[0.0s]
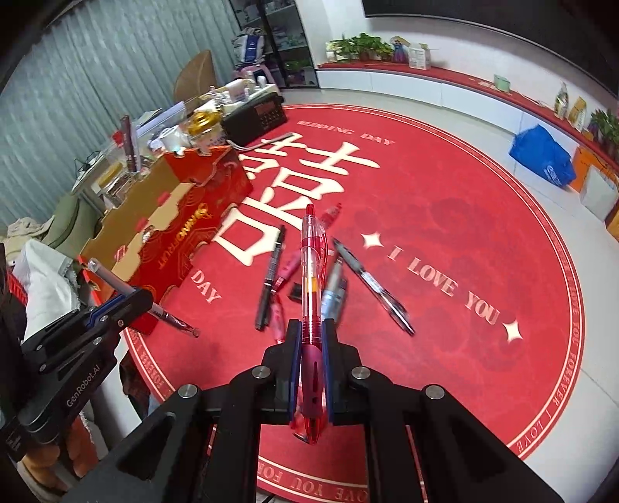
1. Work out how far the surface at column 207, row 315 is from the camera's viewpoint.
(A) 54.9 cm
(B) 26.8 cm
(B) 26.8 cm
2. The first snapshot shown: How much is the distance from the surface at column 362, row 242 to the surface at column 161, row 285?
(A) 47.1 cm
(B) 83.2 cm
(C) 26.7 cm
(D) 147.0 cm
(C) 26.7 cm
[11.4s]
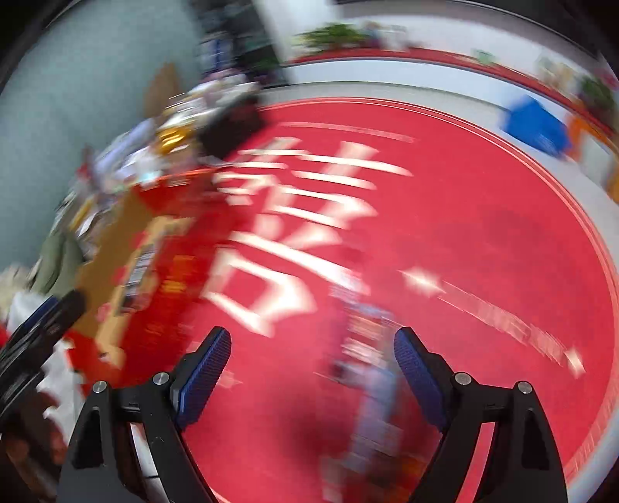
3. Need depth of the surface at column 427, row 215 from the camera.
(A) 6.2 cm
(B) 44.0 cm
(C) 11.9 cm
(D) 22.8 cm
(D) 22.8 cm
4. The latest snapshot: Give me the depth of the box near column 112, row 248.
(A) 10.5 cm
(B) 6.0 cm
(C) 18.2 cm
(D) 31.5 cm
(D) 31.5 cm
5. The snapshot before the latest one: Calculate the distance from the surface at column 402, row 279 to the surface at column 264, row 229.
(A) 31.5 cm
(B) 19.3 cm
(B) 19.3 cm
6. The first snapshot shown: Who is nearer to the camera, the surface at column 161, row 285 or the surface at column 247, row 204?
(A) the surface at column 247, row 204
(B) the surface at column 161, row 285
(B) the surface at column 161, row 285
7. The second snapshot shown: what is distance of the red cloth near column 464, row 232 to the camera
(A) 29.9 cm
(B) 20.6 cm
(B) 20.6 cm
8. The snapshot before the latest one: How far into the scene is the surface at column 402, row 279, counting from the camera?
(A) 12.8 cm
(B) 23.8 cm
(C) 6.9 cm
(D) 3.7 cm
(B) 23.8 cm
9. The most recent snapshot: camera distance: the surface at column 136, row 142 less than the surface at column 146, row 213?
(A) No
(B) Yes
(A) No
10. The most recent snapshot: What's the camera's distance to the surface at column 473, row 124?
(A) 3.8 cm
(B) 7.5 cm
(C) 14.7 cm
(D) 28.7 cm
(D) 28.7 cm
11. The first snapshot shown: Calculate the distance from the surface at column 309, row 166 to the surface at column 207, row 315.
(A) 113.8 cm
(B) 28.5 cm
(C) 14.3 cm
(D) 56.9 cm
(B) 28.5 cm
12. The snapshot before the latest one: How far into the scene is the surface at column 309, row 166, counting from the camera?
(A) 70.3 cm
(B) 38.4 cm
(B) 38.4 cm
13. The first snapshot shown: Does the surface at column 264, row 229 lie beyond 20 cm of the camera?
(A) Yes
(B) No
(A) Yes
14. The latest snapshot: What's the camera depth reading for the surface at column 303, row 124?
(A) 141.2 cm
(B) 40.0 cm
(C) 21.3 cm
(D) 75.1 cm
(B) 40.0 cm
